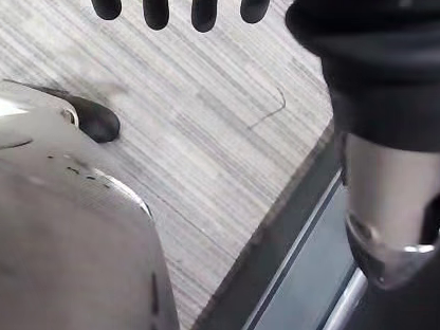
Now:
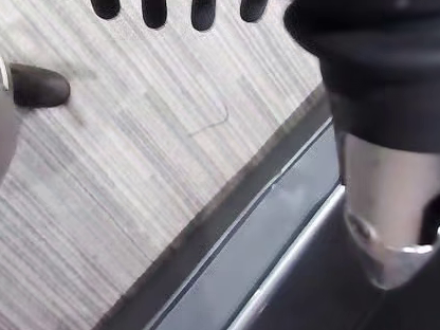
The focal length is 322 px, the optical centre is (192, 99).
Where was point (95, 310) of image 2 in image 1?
[189, 313]
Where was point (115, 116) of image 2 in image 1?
[173, 121]
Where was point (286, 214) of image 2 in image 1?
hidden
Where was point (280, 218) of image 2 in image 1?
hidden
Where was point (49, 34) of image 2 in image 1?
[98, 54]
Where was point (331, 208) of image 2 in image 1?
hidden
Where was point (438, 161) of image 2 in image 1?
on the gripper
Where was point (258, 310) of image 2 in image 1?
[357, 297]
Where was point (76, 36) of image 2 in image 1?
[123, 51]
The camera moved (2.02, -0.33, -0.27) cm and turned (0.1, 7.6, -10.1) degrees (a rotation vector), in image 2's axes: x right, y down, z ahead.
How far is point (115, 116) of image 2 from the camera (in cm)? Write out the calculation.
Same point in image 1: (173, 121)
Lens distortion: small
Without the rotation = (173, 121) rotated by (-0.1, -7.6, 10.1) degrees = (126, 114)
Parallax in x = 126 − 115 = 11 px
Pixels from centre = 126 − 192 = -66 px
Depth = (focal length × move right − pixels from centre × move ahead) / parallax = (322 × 2.02 − (-66) × (-0.27)) / 11 = (650.44 − 17.82) / 11 = 632.62 / 11 = 57.5 cm
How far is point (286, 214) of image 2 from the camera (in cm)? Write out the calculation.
Same point in image 1: hidden, so can't triangulate
Depth ≈ 53.6 cm
